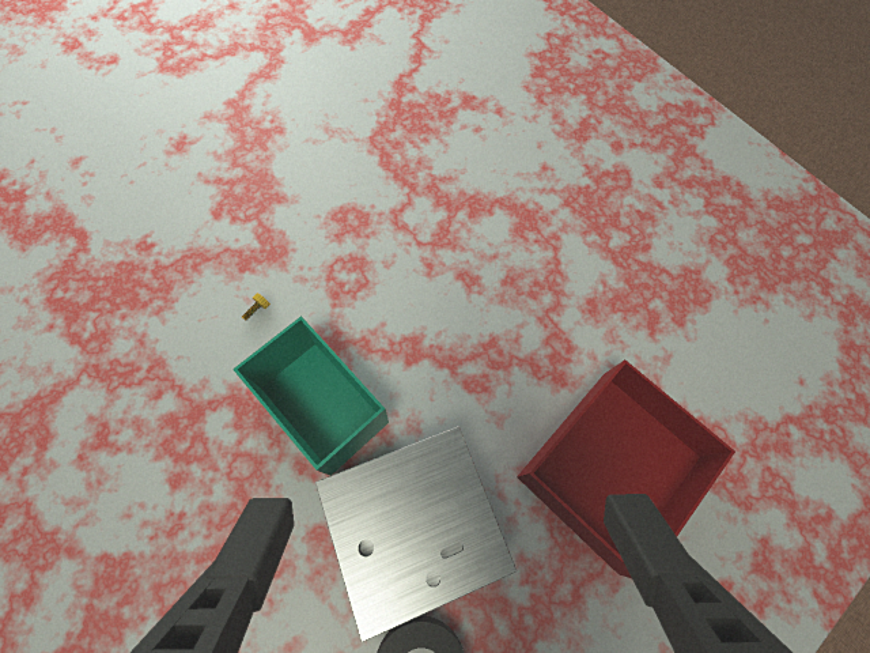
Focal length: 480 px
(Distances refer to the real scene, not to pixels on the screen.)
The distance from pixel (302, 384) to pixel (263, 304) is 3 in.
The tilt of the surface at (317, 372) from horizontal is 0 degrees.
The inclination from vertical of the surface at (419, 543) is 90 degrees.
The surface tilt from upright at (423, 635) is 90 degrees.
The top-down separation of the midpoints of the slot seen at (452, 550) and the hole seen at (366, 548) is 2 in.
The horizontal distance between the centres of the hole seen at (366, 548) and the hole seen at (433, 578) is 2 in.
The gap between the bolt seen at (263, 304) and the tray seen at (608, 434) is 9 in.
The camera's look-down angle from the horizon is 69 degrees.
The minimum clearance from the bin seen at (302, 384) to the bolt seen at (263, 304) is 2 in.
